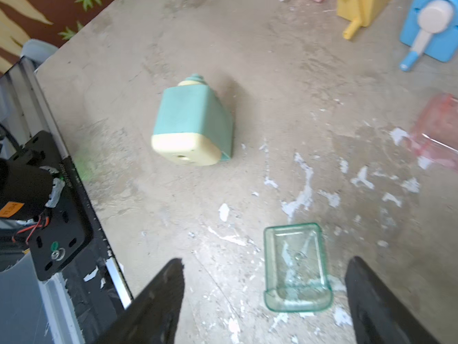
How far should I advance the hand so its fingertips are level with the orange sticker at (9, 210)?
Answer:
13.5 centimeters.
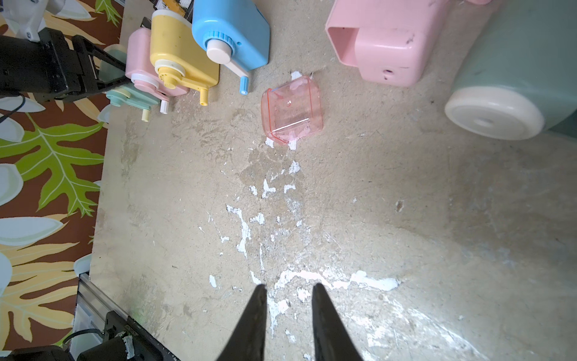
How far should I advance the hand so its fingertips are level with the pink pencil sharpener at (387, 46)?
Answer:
10.5 centimeters.
